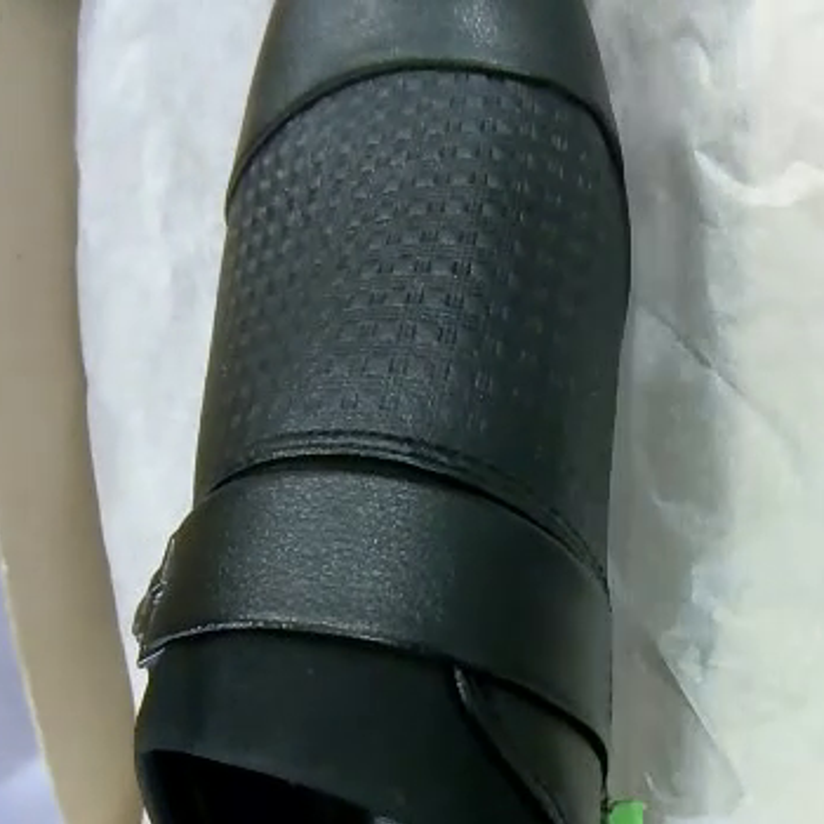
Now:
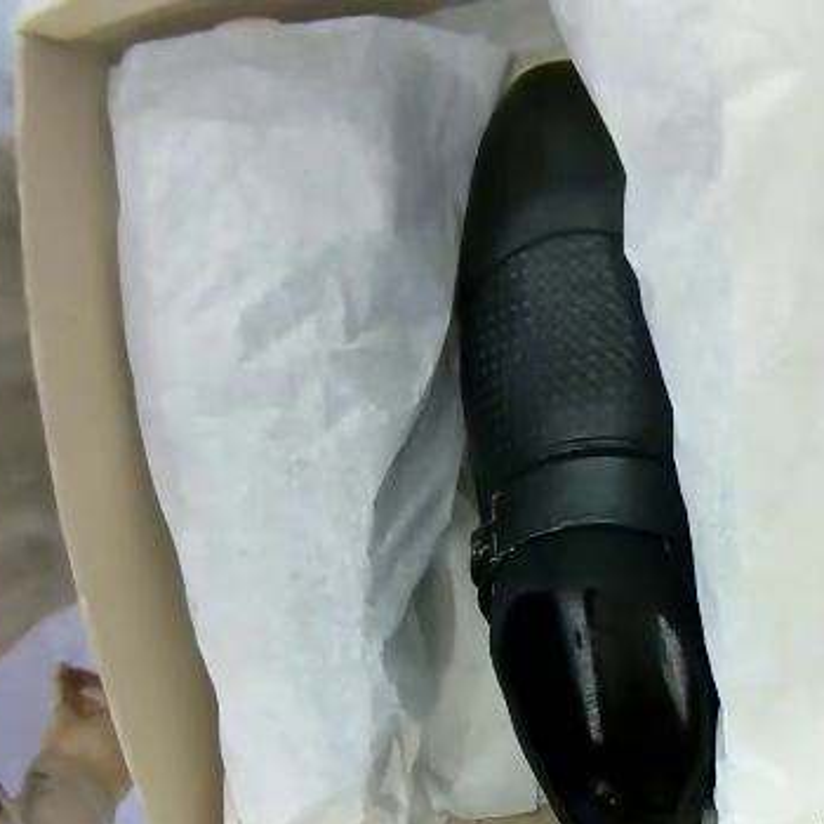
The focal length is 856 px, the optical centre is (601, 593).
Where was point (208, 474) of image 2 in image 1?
[143, 444]
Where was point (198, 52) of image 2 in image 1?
out of view
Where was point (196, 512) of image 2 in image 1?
[129, 484]
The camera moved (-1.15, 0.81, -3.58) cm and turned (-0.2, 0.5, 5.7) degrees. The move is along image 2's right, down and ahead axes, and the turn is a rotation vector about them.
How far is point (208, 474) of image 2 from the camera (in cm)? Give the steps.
In image 1: (143, 444)
Lens distortion: too large to triangulate
Estimated depth ≈ 25.9 cm
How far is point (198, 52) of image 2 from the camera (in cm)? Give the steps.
In image 1: out of view, so can't triangulate
Estimated depth ≈ 20.3 cm
